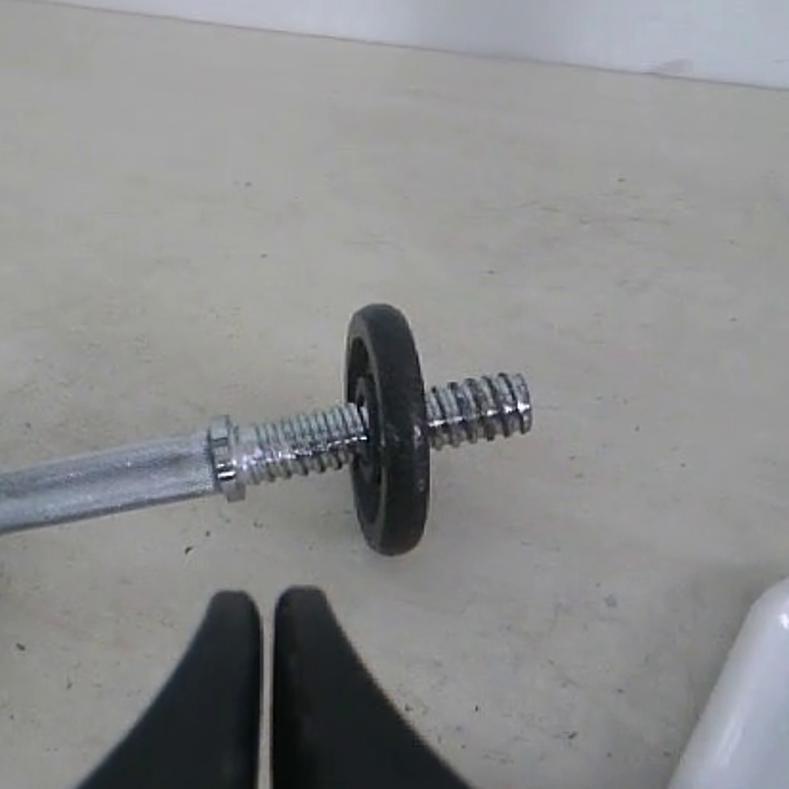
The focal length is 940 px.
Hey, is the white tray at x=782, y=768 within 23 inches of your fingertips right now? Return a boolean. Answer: True
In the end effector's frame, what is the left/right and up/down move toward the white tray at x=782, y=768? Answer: Right: 6.2 inches, then down: 5.2 inches
